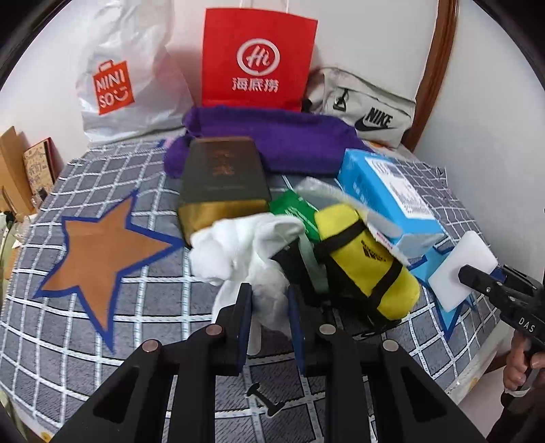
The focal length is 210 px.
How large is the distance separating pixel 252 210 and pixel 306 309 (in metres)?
0.10

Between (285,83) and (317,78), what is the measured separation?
108 millimetres

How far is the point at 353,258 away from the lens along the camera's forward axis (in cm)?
13.9

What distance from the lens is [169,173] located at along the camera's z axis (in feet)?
0.82

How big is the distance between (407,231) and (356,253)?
0.09 metres

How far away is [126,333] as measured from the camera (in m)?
0.13

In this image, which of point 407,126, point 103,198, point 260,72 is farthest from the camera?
point 407,126

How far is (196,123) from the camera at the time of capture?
32.7cm

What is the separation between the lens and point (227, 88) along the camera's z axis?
13.85 inches

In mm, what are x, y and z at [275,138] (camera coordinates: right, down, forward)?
(12, -186, 366)

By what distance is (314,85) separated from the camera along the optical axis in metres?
0.41

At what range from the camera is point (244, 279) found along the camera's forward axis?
125mm

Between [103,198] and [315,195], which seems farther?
[103,198]

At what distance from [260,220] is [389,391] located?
0.12m

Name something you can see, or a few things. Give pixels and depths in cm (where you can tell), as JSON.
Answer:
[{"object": "bed cover", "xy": [102, 327], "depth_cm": 12.6}, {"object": "white glove", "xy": [249, 245], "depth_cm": 13.4}, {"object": "green packet", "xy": [296, 213]}, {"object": "dark gold-ended box", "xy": [223, 181], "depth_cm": 16.9}, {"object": "yellow pouch", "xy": [361, 262], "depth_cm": 13.9}]

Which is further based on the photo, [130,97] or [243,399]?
[130,97]

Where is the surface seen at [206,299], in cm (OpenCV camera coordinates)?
(-5.2, 5.2, 16.5)

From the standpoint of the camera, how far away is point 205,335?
0.07 metres
